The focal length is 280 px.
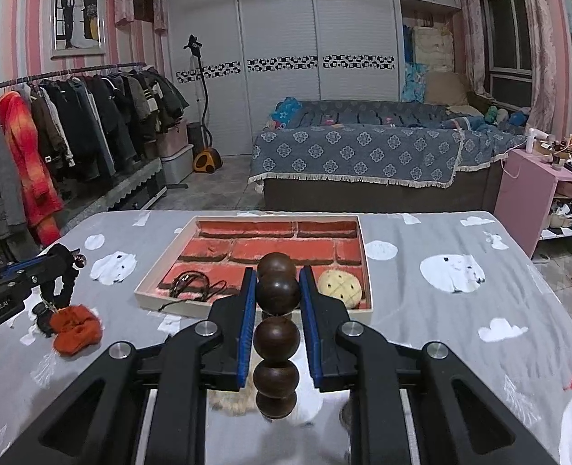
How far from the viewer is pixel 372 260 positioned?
1.461 feet

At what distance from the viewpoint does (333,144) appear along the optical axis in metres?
1.50

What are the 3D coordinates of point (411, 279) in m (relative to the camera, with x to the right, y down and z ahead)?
(0.186, 0.073, 0.388)

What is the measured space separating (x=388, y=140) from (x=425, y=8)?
2.82 meters

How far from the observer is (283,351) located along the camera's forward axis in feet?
0.35

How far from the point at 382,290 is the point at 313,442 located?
0.23 metres

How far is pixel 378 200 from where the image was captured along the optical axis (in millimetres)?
1637

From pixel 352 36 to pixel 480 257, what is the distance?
10.944ft

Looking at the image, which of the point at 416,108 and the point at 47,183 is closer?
the point at 47,183

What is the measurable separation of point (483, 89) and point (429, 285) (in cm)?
338.0

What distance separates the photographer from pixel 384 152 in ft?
4.89

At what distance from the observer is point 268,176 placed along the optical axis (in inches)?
63.02

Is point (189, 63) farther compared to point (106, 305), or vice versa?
point (189, 63)

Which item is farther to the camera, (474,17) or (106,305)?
(474,17)

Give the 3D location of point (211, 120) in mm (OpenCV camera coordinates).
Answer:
(-984, -1458, 3402)

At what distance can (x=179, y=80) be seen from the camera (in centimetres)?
314.4

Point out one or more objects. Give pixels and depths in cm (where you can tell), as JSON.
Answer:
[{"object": "cloth", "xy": [457, 327], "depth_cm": 29.9}, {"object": "black cord", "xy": [195, 283]}, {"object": "orange scrunchie", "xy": [75, 329], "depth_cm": 28.7}, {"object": "dark bead bracelet", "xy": [277, 336]}]

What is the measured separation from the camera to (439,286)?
36.7 centimetres
